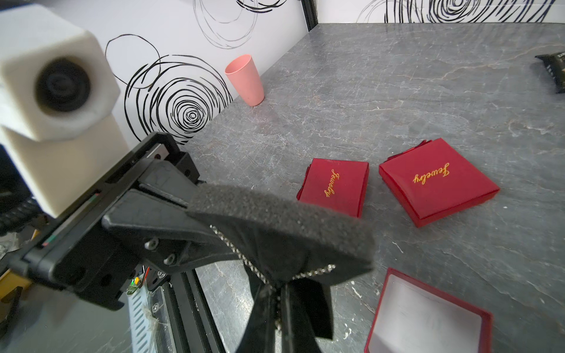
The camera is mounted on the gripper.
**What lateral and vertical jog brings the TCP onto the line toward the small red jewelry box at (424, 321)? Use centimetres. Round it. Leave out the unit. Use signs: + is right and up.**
[15, -13]

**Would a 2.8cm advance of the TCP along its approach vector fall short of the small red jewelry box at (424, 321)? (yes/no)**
yes

